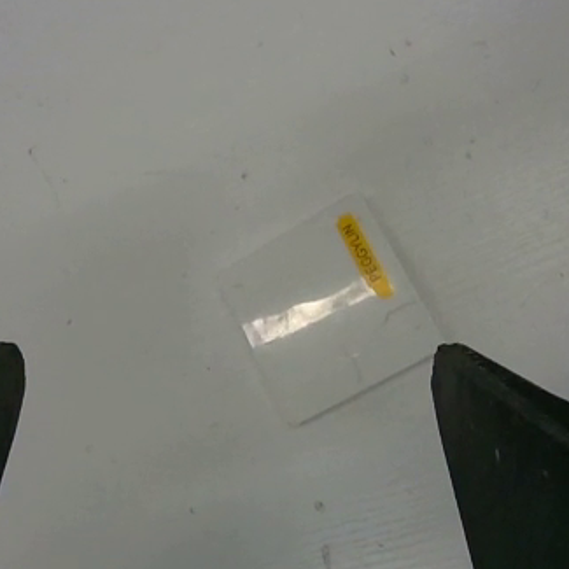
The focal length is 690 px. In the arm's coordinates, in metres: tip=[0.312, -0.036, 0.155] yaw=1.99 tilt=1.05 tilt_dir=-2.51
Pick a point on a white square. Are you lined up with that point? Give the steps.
White square: at (330, 314)
Going straight down, the gripper lands at: (361, 364)
Gap right in the image ≈ -0.014 m
Gap up in the image ≈ 0.023 m
Image right, in the arm's axes = (cos(yaw), sin(yaw)) = (cos(1.99), sin(1.99)) = (-0.407, 0.913)
Image up, in the arm's axes = (-sin(yaw), cos(yaw)) = (-0.913, -0.407)
Move = gap right × image right + gap up × image up = -0.014 × (-0.407, 0.913) + 0.023 × (-0.913, -0.407) = (-0.015, -0.022) m
New position = tip + move = (0.312, -0.036) + (-0.015, -0.022) = (0.297, -0.058) m
Distance to move = √((-0.015)² + (-0.022)²) = 0.027 m
Lined up (within 0.02 m)? 0.027 ≥ 0.02, so no
